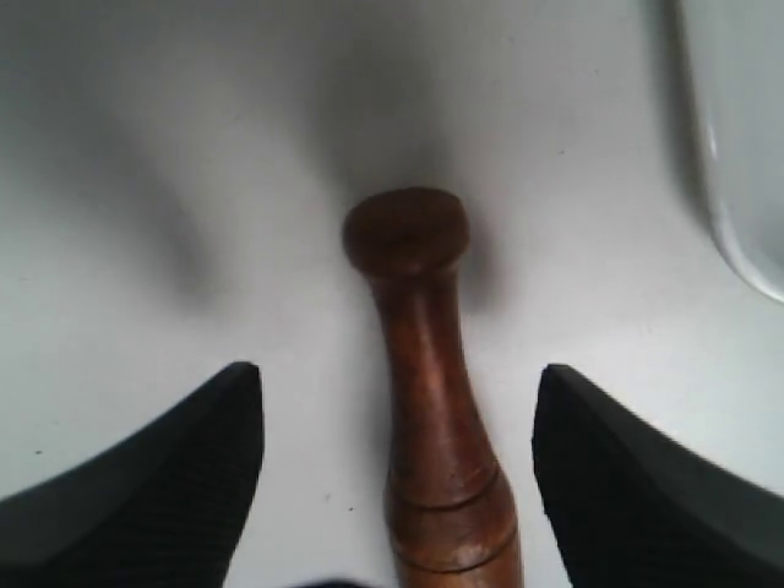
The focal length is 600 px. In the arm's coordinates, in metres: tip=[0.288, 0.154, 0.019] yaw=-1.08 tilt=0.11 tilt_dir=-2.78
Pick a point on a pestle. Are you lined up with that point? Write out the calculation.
Pestle: at (429, 404)
Spot straight below the gripper: (398, 419)
Gap right in the picture ≈ 0.007 m
Gap up in the picture ≈ 0.004 m
Picture right, in the arm's axes = (cos(yaw), sin(yaw)) = (cos(-1.08), sin(-1.08)) = (0.471, -0.882)
Picture up, in the arm's axes = (-sin(yaw), cos(yaw)) = (0.882, 0.471)
Move = gap right × picture right + gap up × picture up = 0.007 × (0.471, -0.882) + 0.004 × (0.882, 0.471) = (0.007, -0.004) m
Goal = tip + move = (0.288, 0.154) + (0.007, -0.004) = (0.295, 0.150) m
Length of the move = √(0.007² + (-0.004)²) = 0.008 m
Lined up (within 0.02 m)? 0.008 < 0.02, so yes
